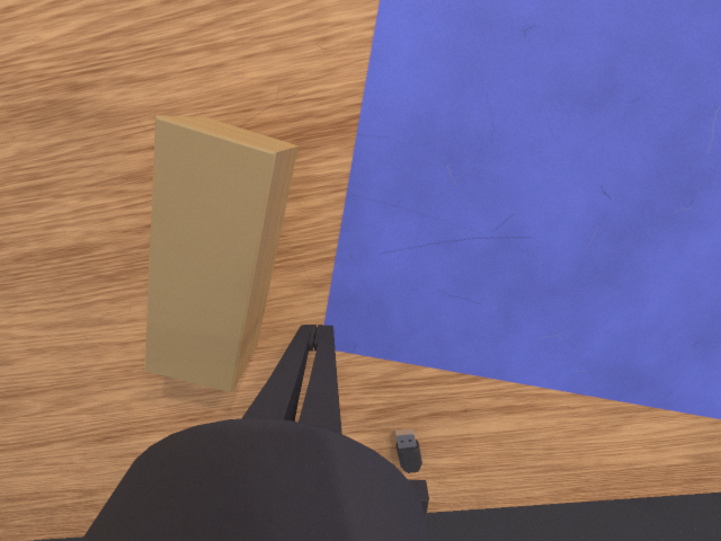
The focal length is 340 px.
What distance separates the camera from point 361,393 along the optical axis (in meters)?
0.219

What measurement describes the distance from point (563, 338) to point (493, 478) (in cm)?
12.4

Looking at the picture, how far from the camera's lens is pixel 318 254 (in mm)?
182

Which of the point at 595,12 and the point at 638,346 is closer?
the point at 595,12

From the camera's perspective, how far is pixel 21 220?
18.0 centimetres

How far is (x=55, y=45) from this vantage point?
0.485 feet

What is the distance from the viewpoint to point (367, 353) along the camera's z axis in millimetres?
206

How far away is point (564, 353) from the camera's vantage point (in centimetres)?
20.1

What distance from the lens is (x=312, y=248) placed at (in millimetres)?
181

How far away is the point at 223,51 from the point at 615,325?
24.4 cm

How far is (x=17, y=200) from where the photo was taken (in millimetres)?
176

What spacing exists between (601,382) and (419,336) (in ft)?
0.385

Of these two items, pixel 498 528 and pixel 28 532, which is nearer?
pixel 28 532

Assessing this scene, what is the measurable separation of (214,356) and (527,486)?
0.242 metres

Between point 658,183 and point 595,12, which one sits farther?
point 658,183

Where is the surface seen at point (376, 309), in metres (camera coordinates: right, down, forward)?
(0.009, 0.022, 0.193)

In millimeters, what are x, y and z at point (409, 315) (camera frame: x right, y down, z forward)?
(28, 26, 194)
